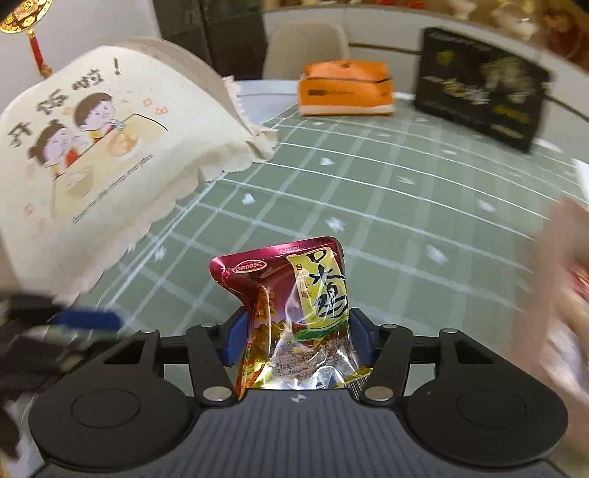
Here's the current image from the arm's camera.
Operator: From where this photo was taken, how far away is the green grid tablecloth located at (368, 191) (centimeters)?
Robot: 28.8cm
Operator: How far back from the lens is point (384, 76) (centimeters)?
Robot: 36.6cm
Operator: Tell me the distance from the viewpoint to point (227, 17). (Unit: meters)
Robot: 1.044m
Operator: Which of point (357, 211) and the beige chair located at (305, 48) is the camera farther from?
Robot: The beige chair located at (305, 48)
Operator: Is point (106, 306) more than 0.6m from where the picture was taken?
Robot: Nope
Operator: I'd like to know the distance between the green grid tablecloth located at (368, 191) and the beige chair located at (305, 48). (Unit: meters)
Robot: 1.039m
